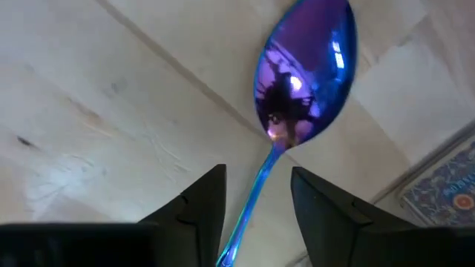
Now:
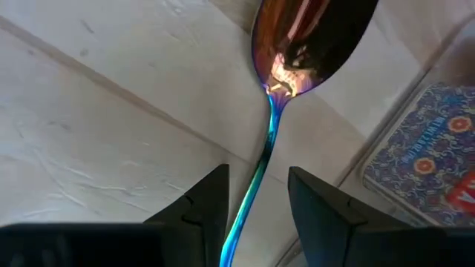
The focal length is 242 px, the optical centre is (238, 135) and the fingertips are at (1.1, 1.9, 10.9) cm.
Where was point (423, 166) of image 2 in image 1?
[462, 202]
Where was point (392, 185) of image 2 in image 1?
[428, 212]
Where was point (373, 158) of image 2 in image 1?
[415, 184]
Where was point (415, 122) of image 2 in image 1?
[464, 160]
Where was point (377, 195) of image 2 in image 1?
[411, 216]
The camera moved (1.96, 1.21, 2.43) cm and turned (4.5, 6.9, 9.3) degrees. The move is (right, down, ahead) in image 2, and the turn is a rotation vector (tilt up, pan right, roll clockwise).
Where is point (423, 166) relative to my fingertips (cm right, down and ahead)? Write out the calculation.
Match in image 1: (462, 202)
Lens distortion: small
Without the rotation = (462, 202) rotated by (-4.5, -6.9, -9.3) degrees = (425, 183)
Parallax in y = 183 - 166 = 17 px
Pixels from centre = 183 - 135 = 48 px
Depth = (focal length * move down - pixels from centre * move ahead) / parallax = (242 * 1.21 - 48 * 2.43) / 17 = (292.82 - 116.64) / 17 = 176.18 / 17 = 10.4 cm
Right of the camera ~ 8.1 cm
Down from the camera ~ 1.4 cm
Offset = (right, down, depth) - fingertips = (8.1, 1.4, 10.4) - (1.1, 1.9, 10.9) = (7.0, -0.5, -0.5) cm
Would closing now pinch that exact spot? no
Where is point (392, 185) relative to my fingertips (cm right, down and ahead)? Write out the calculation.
Match in image 1: (428, 212)
Lens distortion: small
Without the rotation = (428, 212) rotated by (-4.5, -6.9, -9.3) degrees = (399, 198)
Parallax in y = 198 - 185 = 13 px
Pixels from centre = 198 - 135 = 63 px
Depth = (focal length * move down - pixels from centre * move ahead) / parallax = (242 * 1.21 - 63 * 2.43) / 13 = (292.82 - 153.09) / 13 = 139.73 / 13 = 10.7 cm
Right of the camera = (x - centre x) * depth / focal length = (392 - 238) * 10.7 / 242 = 6.8 cm
Down from the camera = (y - centre y) * depth / focal length = (185 - 135) * 10.7 / 242 = 2.2 cm
Offset = (right, down, depth) - fingertips = (6.8, 2.2, 10.7) - (1.1, 1.9, 10.9) = (5.7, 0.3, -0.2) cm
Would closing now pinch that exact spot? no
